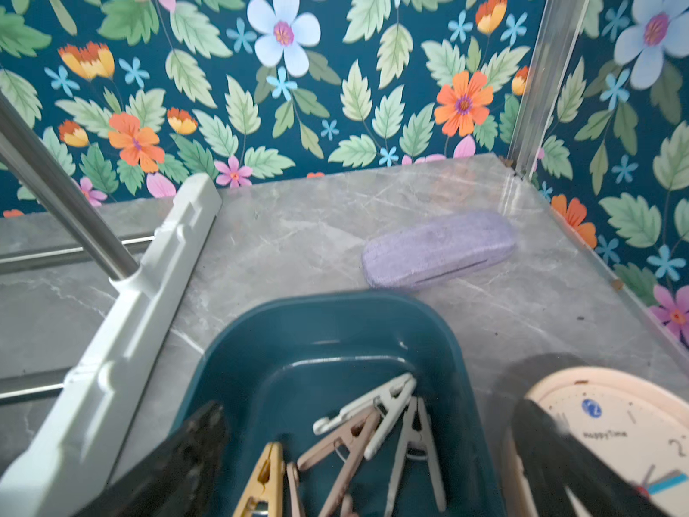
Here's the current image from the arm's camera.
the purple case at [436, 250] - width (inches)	2.5
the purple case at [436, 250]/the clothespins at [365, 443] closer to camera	clothespins
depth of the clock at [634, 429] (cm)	16.3
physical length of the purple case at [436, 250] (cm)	15.4
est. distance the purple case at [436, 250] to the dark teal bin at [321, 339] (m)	0.130
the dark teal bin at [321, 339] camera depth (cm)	22.4
